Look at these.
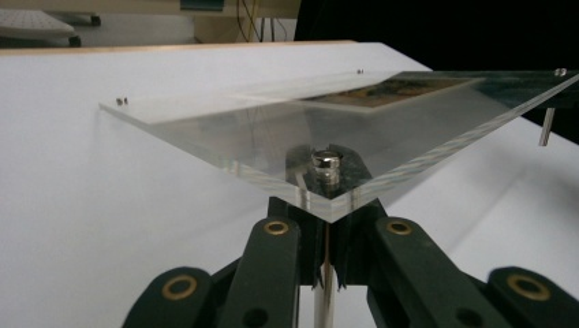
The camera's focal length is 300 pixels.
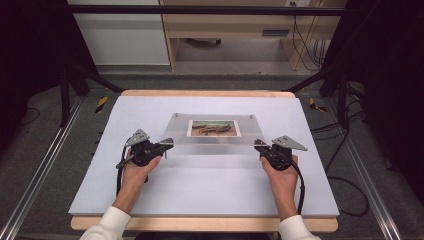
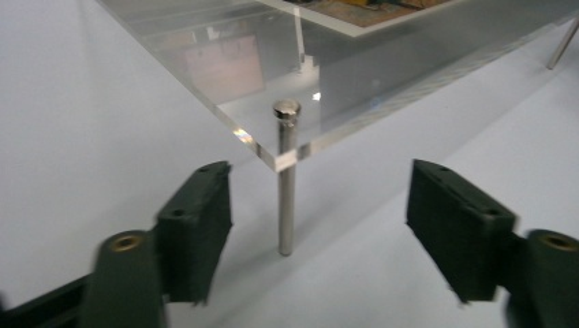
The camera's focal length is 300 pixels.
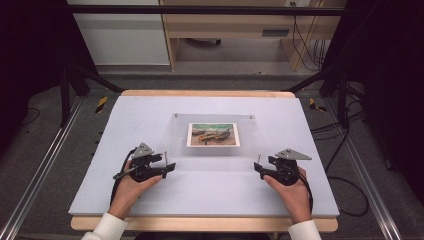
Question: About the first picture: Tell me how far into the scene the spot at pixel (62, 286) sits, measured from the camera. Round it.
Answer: 5 inches.

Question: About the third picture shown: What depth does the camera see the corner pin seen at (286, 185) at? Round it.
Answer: Somewhere near 4 inches.

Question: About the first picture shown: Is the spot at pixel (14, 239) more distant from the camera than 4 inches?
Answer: yes

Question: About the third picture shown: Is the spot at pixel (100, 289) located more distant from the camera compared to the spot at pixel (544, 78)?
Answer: no

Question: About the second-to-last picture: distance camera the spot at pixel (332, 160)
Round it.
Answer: The camera is 6 inches from the spot at pixel (332, 160).

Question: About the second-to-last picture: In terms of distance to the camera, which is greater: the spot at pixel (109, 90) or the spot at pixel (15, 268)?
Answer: Probably the spot at pixel (109, 90).

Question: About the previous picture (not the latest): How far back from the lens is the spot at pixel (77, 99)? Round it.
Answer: About 6 inches.

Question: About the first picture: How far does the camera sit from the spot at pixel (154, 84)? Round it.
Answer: It's 11 inches away.

